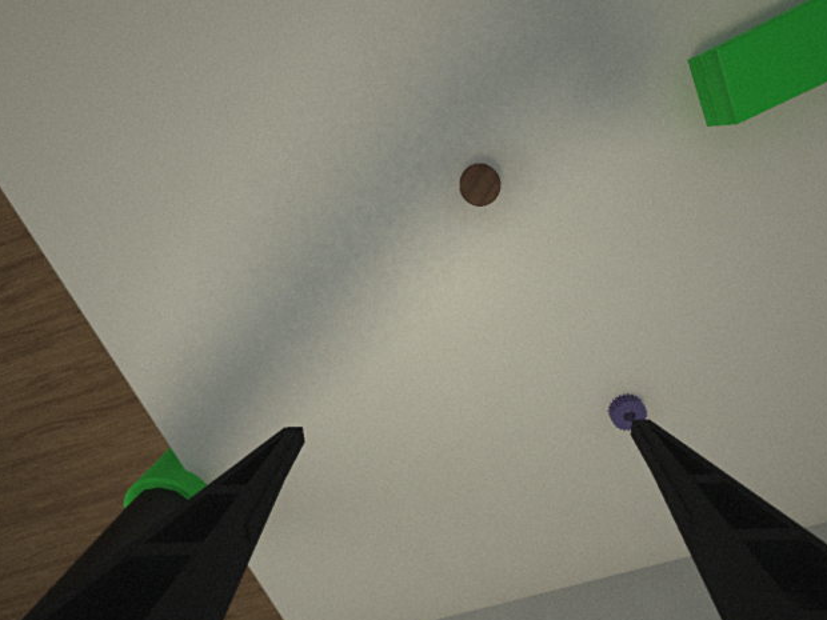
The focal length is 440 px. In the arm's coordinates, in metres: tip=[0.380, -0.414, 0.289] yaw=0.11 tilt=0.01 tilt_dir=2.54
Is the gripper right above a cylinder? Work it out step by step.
Cylinder: pixel (479, 184)
Spot straight below the gripper: (468, 222)
Offset right in the image ≈ 0.010 m
Offset up in the image ≈ 0.037 m
Image right, in the arm's axes = (cos(yaw), sin(yaw)) = (cos(0.11), sin(0.11)) = (0.994, 0.110)
Image up, in the arm's axes = (-sin(yaw), cos(yaw)) = (-0.110, 0.994)
Move = offset right · image right + offset up · image up = 0.010 · (0.994, 0.110) + 0.037 · (-0.110, 0.994) = (0.006, 0.038) m
New position = tip + move = (0.380, -0.414) + (0.006, 0.038) = (0.386, -0.376) m
Length of the move = √(0.006² + 0.038²) = 0.038 m
Lined up (within 0.02 m)? 0.038 ≥ 0.02, so no
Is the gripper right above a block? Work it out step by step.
Block: pixel (819, 39)
Spot straight below the gripper: (468, 222)
Offset right in the image ≈ 0.262 m
Offset up in the image ≈ 0.142 m
Image right, in the arm's axes = (cos(yaw), sin(yaw)) = (cos(0.11), sin(0.11)) = (0.994, 0.110)
Image up, in the arm's axes = (-sin(yaw), cos(yaw)) = (-0.110, 0.994)
Move = offset right · image right + offset up · image up = 0.262 · (0.994, 0.110) + 0.142 · (-0.110, 0.994) = (0.245, 0.170) m
New position = tip + move = (0.380, -0.414) + (0.245, 0.170) = (0.625, -0.244) m
Length of the move = √(0.245² + 0.170²) = 0.298 m
Lined up (within 0.02 m)? 0.298 ≥ 0.02, so no
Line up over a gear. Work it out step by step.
Gear: pixel (623, 407)
Spot straight below the gripper: (468, 222)
Offset right in the image ≈ 0.160 m
Offset up in the image ≈ -0.194 m
Image right, in the arm's axes = (cos(yaw), sin(yaw)) = (cos(0.11), sin(0.11)) = (0.994, 0.110)
Image up, in the arm's axes = (-sin(yaw), cos(yaw)) = (-0.110, 0.994)
Move = offset right · image right + offset up · image up = 0.160 · (0.994, 0.110) + (-0.194) · (-0.110, 0.994) = (0.180, -0.175) m
New position = tip + move = (0.380, -0.414) + (0.180, -0.175) = (0.560, -0.589) m
Length of the move = √(0.180² + (-0.175)²) = 0.251 m
Lined up before moving (within 0.02 m)? 0.251 ≥ 0.02, so no
